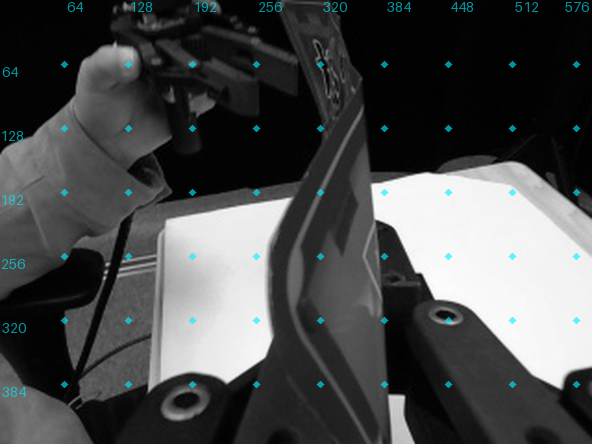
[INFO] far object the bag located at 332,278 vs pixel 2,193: Pixel 2,193.
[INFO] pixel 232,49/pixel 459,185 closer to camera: Pixel 232,49.
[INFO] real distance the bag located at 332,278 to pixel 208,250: 47.4 centimeters.
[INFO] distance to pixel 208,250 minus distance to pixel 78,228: 11.2 centimeters.
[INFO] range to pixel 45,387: 51.6 centimeters.
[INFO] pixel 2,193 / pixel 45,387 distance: 27.5 centimeters.
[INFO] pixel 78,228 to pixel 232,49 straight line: 23.5 centimeters.
